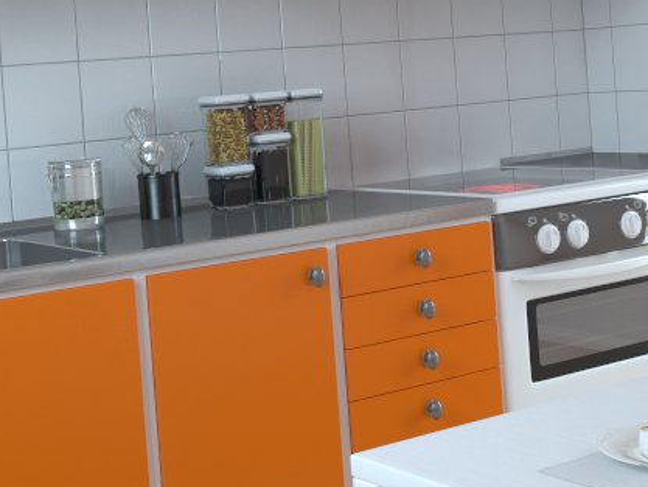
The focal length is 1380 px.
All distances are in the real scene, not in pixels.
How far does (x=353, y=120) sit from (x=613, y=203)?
0.74 m

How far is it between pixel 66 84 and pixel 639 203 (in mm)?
1354

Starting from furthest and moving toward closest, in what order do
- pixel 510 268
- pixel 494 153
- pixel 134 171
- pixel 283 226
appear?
pixel 494 153 > pixel 134 171 > pixel 510 268 > pixel 283 226

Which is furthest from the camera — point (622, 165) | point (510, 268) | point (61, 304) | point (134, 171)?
point (622, 165)

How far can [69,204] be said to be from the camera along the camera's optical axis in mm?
2931

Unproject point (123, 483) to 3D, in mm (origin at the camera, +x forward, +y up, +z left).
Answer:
(2523, -426, 360)

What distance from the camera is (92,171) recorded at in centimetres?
294

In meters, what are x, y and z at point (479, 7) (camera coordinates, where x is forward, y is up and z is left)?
(3.80, 0.66, -0.43)

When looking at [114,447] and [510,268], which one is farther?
[510,268]

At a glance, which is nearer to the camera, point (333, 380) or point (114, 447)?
point (114, 447)

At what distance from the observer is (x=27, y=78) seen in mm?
3064

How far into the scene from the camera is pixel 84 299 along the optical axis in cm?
245

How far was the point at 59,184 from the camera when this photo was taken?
2.93 m

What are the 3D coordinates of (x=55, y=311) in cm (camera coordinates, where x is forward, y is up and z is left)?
(242, -12, 47)

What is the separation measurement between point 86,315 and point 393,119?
4.66 feet

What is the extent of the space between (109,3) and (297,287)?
91 centimetres

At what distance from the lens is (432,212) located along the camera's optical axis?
2888 mm

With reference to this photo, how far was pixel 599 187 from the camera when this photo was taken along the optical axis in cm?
316

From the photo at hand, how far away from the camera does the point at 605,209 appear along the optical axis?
316 centimetres

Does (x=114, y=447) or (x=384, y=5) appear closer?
(x=114, y=447)

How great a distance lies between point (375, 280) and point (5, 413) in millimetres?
806

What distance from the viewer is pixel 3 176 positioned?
120 inches

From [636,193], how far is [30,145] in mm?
1400
